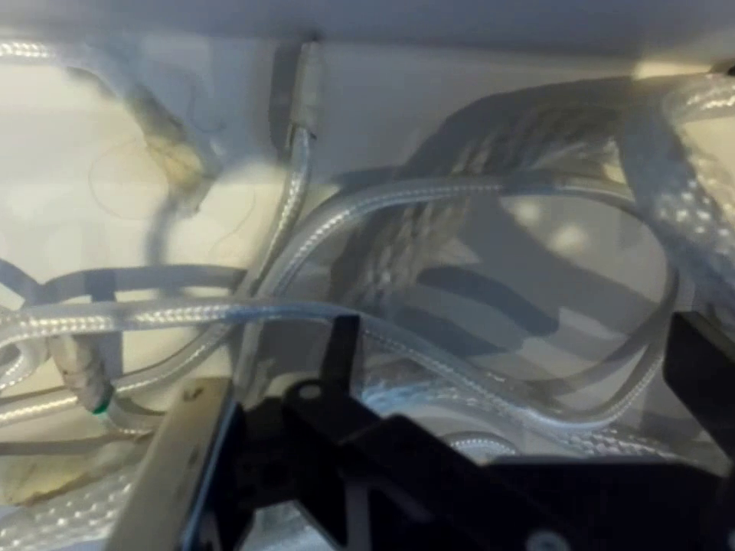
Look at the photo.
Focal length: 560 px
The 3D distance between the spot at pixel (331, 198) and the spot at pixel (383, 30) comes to five centimetres.
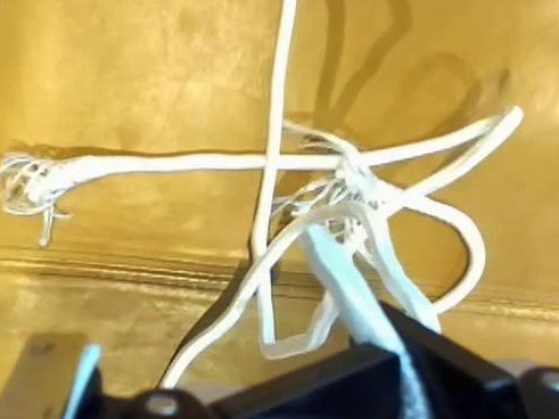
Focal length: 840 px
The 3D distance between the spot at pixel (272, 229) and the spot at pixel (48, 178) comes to eleven centimetres.
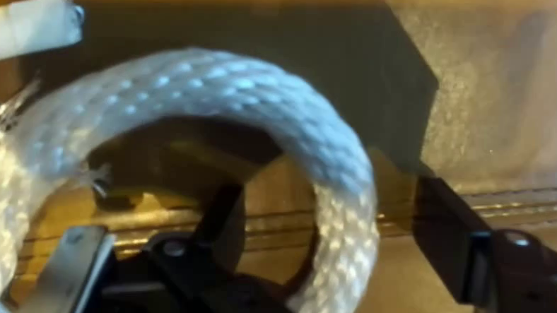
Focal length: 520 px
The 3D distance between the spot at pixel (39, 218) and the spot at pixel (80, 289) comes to six centimetres.
